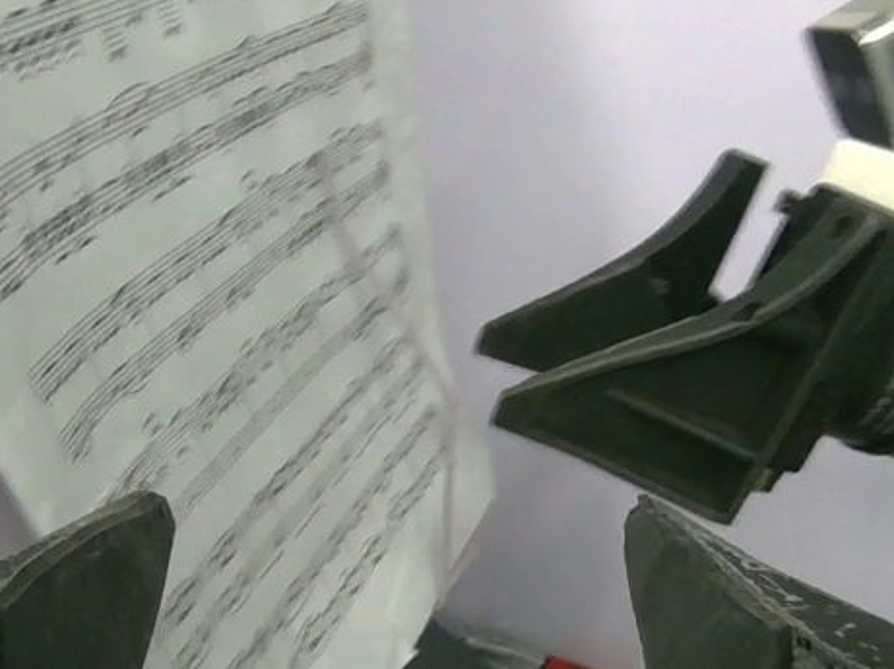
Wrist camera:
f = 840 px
**Left/right offset of the sheet-music page at (130, 158) with respect to the end effector (millimetres)?**
73 left

